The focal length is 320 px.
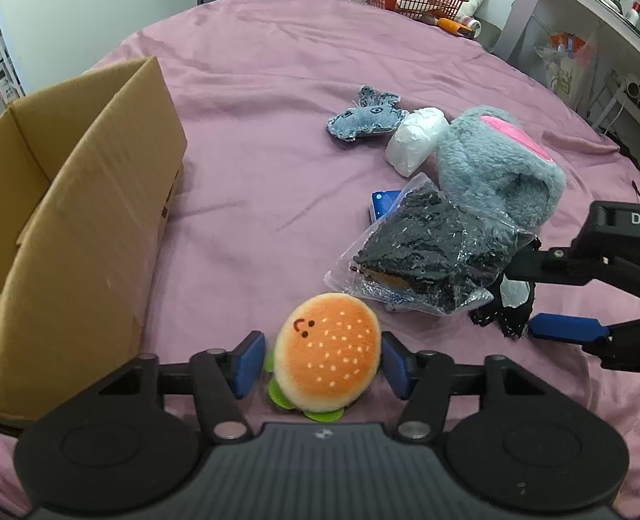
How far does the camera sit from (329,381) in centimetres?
11.8

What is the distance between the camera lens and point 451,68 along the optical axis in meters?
0.313

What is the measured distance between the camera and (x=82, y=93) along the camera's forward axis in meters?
0.138

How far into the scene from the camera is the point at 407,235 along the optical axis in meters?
0.144

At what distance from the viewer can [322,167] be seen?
20.8cm

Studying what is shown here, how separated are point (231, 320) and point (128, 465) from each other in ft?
0.371

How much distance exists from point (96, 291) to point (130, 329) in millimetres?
32

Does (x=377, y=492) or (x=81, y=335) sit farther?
(x=81, y=335)

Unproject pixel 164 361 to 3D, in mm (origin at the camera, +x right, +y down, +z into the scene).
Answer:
(-79, 51, 140)

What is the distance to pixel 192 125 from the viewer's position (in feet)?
0.761

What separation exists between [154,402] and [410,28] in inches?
20.68

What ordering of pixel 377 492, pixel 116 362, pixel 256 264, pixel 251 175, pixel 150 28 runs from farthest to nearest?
pixel 150 28 > pixel 251 175 > pixel 256 264 > pixel 116 362 > pixel 377 492

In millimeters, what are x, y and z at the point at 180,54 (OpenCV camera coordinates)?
(-169, -247, 292)

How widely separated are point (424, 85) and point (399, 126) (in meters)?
0.130

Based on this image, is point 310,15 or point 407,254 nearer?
point 407,254

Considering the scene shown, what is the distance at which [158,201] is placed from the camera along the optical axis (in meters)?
0.158

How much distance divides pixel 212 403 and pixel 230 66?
32.3 cm

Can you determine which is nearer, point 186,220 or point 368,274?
point 368,274

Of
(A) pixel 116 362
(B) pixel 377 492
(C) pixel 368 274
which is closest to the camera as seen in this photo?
(B) pixel 377 492

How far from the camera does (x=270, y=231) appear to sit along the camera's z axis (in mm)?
182

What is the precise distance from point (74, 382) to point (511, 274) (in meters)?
0.193

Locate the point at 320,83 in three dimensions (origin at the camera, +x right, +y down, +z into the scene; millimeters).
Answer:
(0, -152, 241)

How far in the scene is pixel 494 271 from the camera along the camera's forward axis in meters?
0.127
